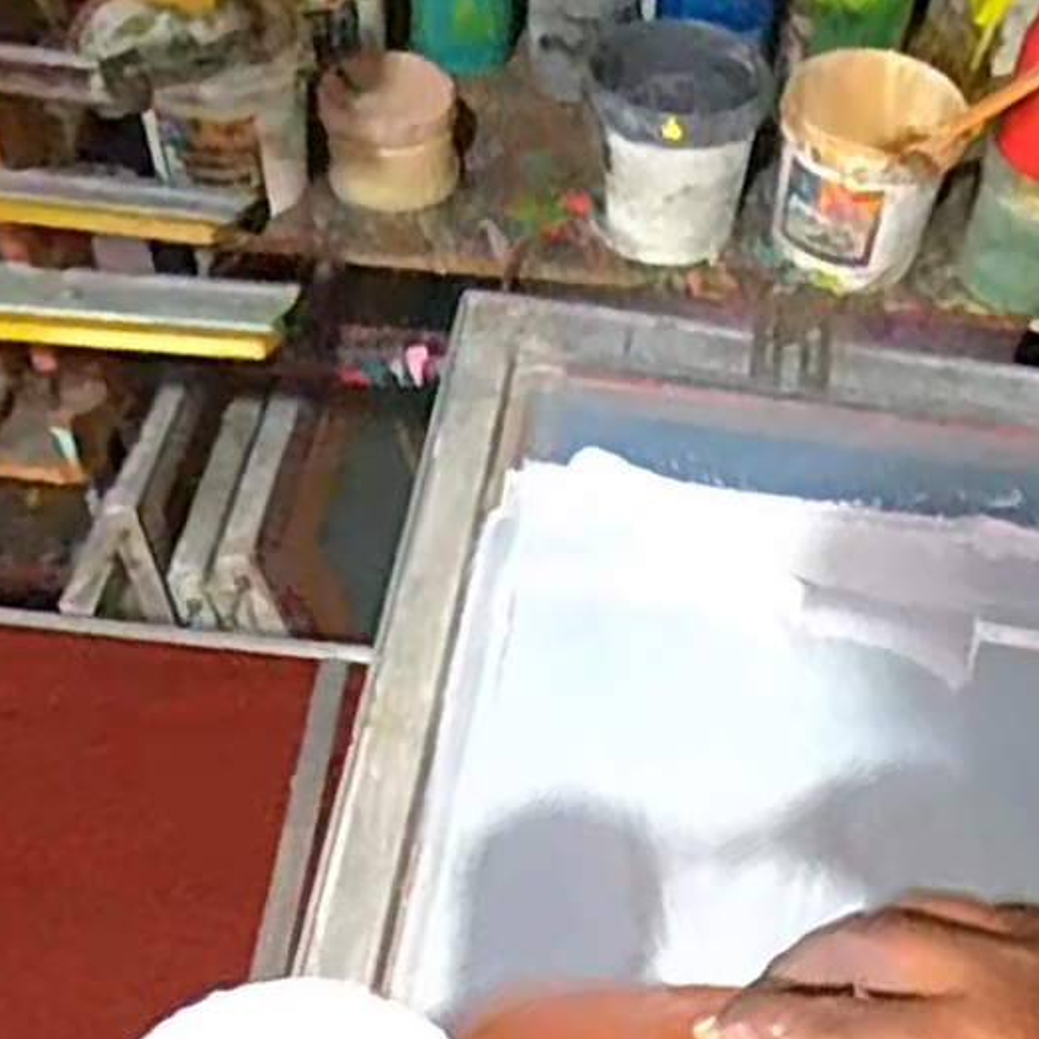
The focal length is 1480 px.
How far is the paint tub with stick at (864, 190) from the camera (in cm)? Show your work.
Opposite edges: (867, 48), (867, 294)
Real size ≈ 17.2 cm
Apparent size = 294 - 48 = 246 px
Depth = focal length × real size / apparent size = 1480 × 17.2 / 246 = 103.5 cm
